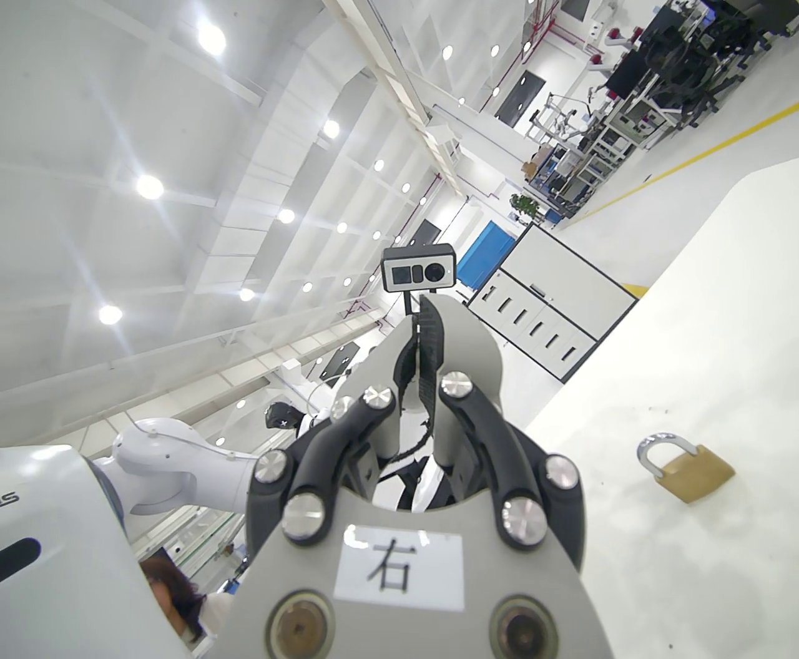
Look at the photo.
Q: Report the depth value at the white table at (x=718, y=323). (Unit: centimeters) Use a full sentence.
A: Measured from the camera, the white table at (x=718, y=323) is 30.1 centimeters away.
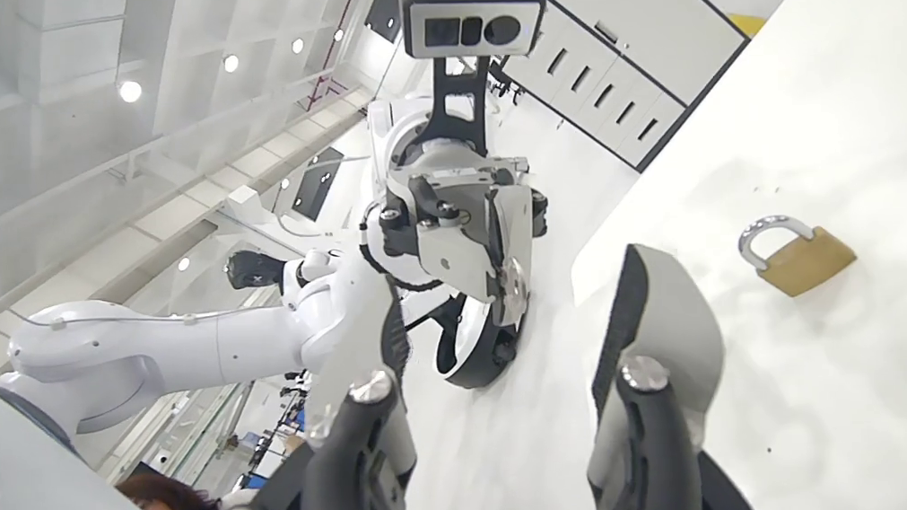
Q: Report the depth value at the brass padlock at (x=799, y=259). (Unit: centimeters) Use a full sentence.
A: Measured from the camera, the brass padlock at (x=799, y=259) is 25.3 centimeters away.
